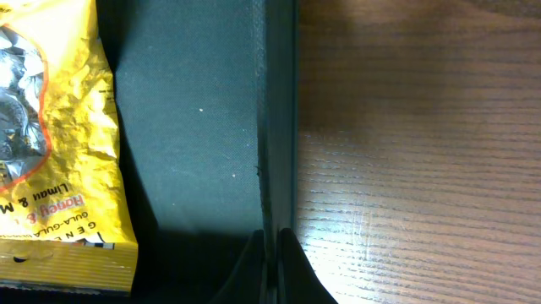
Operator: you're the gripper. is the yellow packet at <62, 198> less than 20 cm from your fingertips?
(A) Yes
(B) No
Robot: (A)
